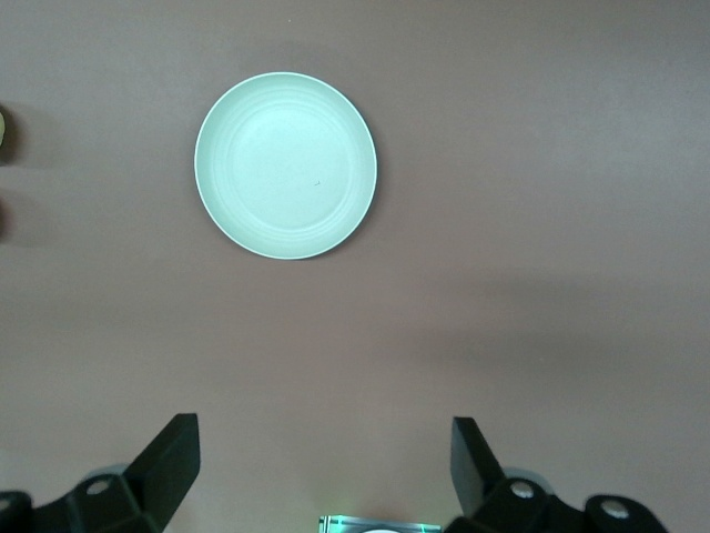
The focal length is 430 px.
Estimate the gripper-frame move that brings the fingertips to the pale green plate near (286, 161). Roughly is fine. Move the gripper 3 inches to the left, 6 inches up and 16 inches forward.
